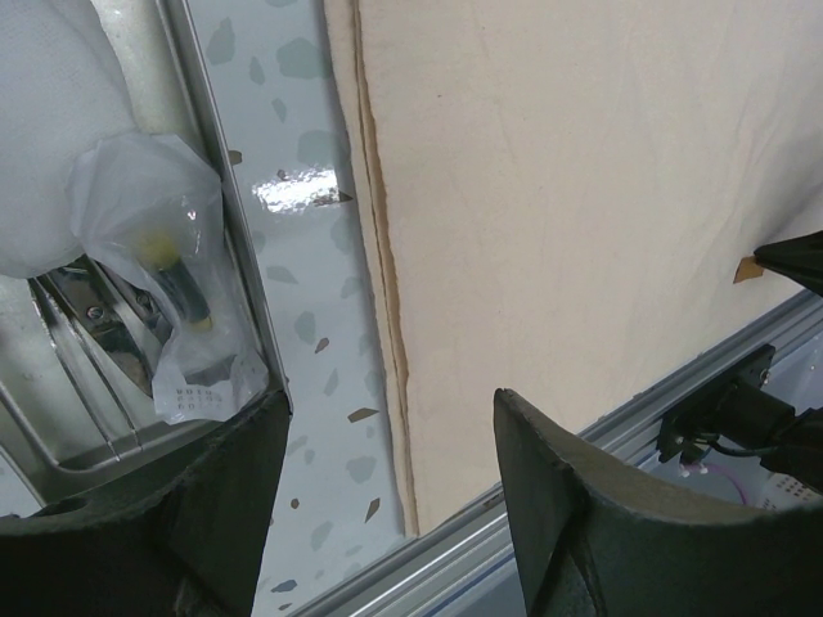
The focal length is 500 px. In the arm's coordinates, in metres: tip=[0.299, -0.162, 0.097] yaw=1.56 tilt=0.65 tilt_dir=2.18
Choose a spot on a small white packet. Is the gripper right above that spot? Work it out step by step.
Small white packet: pixel (144, 196)
Spot straight below the gripper: (290, 289)
Gap right in the picture ~ -0.048 m
Gap up in the picture ~ 0.050 m
Picture right, in the arm's axes = (cos(yaw), sin(yaw)) = (cos(1.56), sin(1.56)) = (0.011, 1.000)
Picture up, in the arm's axes = (-sin(yaw), cos(yaw)) = (-1.000, 0.011)
Move = gap right * picture right + gap up * picture up = -0.048 * (0.011, 1.000) + 0.050 * (-1.000, 0.011) = (-0.051, -0.047) m
Target = tip + move = (0.299, -0.162) + (-0.051, -0.047) = (0.248, -0.209) m
Distance to move = sqrt((-0.051)**2 + (-0.047)**2) = 0.069 m
Lined up (within 0.02 m)? 0.069 >= 0.02, so no
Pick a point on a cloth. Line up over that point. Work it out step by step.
Cloth: pixel (587, 157)
Spot straight below the gripper: (290, 289)
Gap right in the picture ~ 0.172 m
Gap up in the picture ~ 0.040 m
Picture right, in the arm's axes = (cos(yaw), sin(yaw)) = (cos(1.56), sin(1.56)) = (0.011, 1.000)
Picture up, in the arm's axes = (-sin(yaw), cos(yaw)) = (-1.000, 0.011)
Move = gap right * picture right + gap up * picture up = 0.172 * (0.011, 1.000) + 0.040 * (-1.000, 0.011) = (-0.038, 0.172) m
Target = tip + move = (0.299, -0.162) + (-0.038, 0.172) = (0.261, 0.010) m
Distance to move = sqrt((-0.038)**2 + 0.172**2) = 0.176 m
Lined up before moving (within 0.02 m)? 0.176 >= 0.02, so no
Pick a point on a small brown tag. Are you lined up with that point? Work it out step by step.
Small brown tag: pixel (747, 270)
Spot straight below the gripper: (290, 289)
Gap right in the picture ~ 0.427 m
Gap up in the picture ~ -0.084 m (measured in the arm's xy plane; from this camera angle, the point appears above the landing spot)
Picture right, in the arm's axes = (cos(yaw), sin(yaw)) = (cos(1.56), sin(1.56)) = (0.011, 1.000)
Picture up, in the arm's axes = (-sin(yaw), cos(yaw)) = (-1.000, 0.011)
Move = gap right * picture right + gap up * picture up = 0.427 * (0.011, 1.000) + (-0.084) * (-1.000, 0.011) = (0.089, 0.426) m
Target = tip + move = (0.299, -0.162) + (0.089, 0.426) = (0.388, 0.264) m
Distance to move = sqrt(0.089**2 + 0.426**2) = 0.435 m
Lined up (within 0.02 m)? 0.435 >= 0.02, so no
